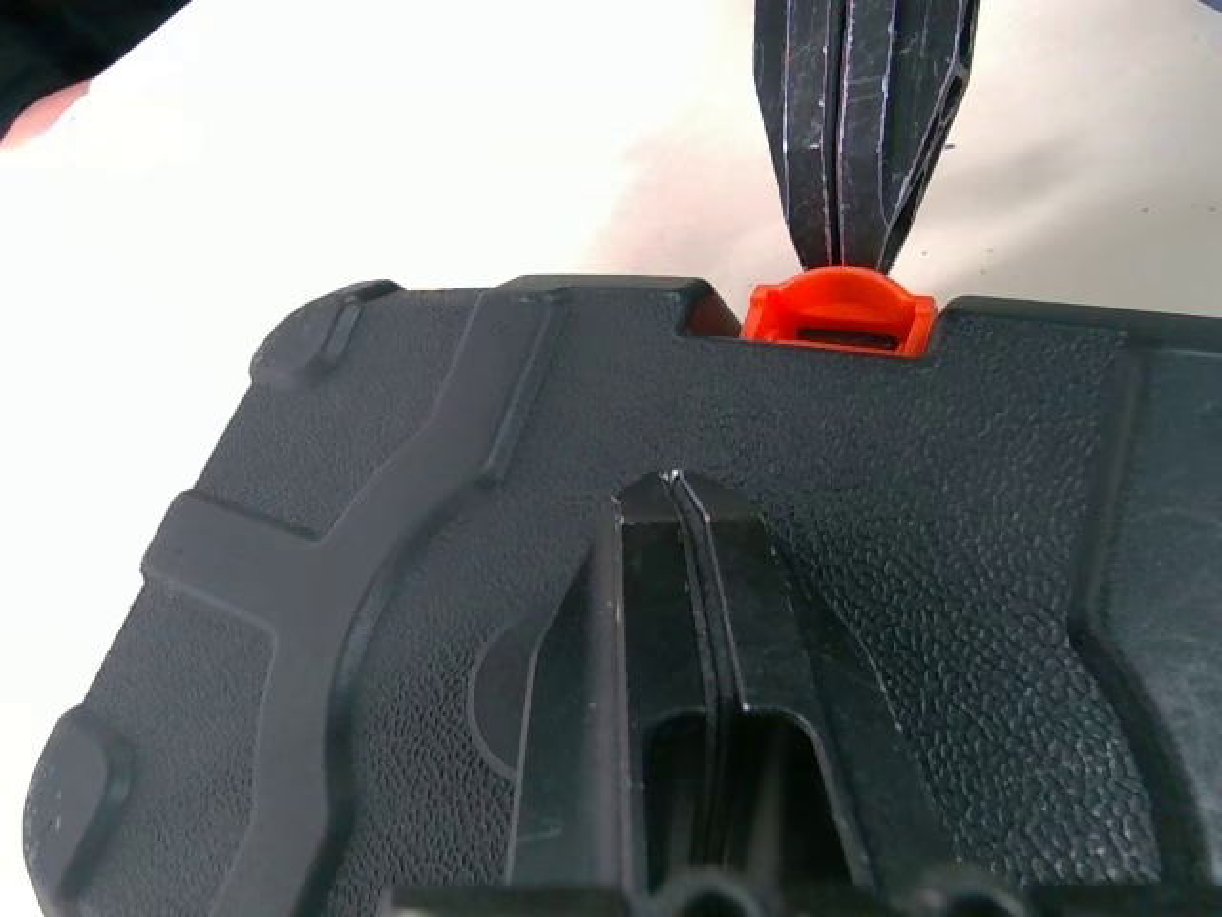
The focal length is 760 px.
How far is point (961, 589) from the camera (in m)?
0.096
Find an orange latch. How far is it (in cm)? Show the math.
Pixel: (839, 312)
Edges: (751, 297), (935, 319)
Size in pixels = √((935 − 751)² + (319 − 297)²) = 185 px
Physical size ≈ 2.8 cm
Distance from the camera = focal length × physical size ÷ size in pixels = 760 × 2.8 ÷ 185 = 11.5 cm
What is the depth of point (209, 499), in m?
0.169
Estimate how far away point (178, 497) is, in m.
0.174
